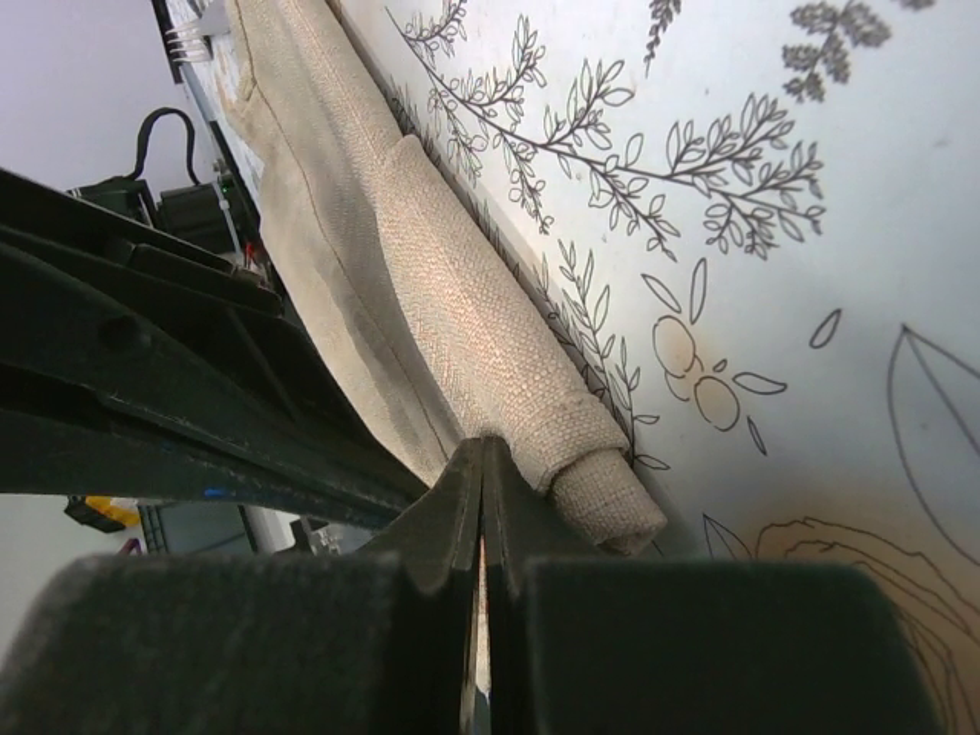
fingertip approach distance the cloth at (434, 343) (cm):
1.0
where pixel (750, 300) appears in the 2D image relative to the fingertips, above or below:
above
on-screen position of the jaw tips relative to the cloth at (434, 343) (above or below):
below
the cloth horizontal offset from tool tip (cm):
1.1 left
